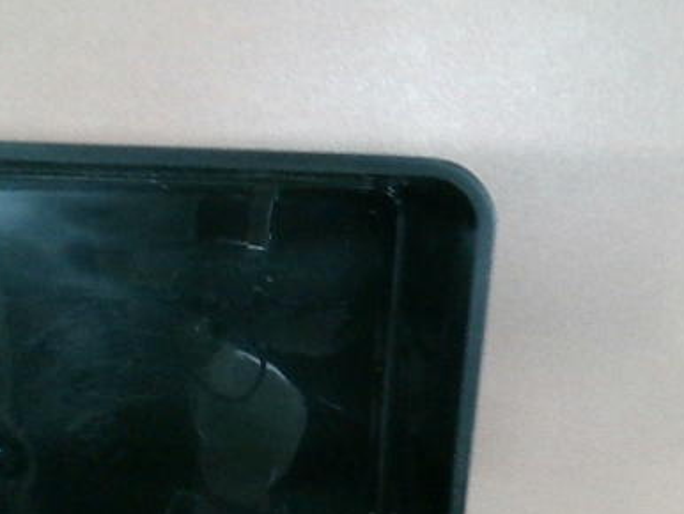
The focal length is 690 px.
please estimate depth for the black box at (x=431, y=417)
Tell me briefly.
20.3 cm.
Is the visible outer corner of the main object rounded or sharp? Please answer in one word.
Rounded
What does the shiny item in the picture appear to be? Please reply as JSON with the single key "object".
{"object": "black tray-like object with a raised rim"}
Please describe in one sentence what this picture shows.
The picture shows part of a black, tray-like object with a raised rim, set against a plain, pale pinkish-beige surface.
